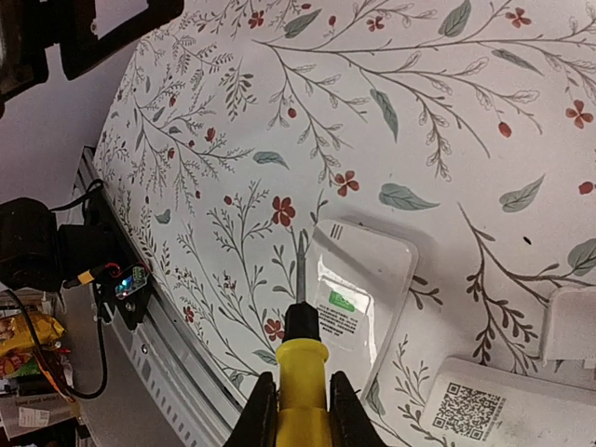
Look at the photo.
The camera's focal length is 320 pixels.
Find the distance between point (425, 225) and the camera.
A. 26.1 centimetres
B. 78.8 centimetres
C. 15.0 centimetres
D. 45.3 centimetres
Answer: C
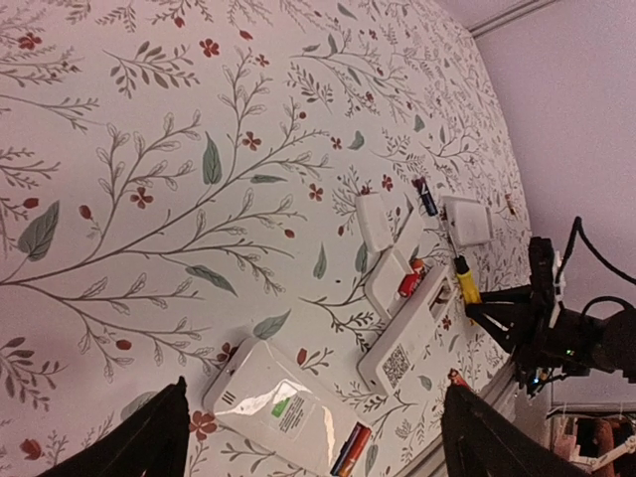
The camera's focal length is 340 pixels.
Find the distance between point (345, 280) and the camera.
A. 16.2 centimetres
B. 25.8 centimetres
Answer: B
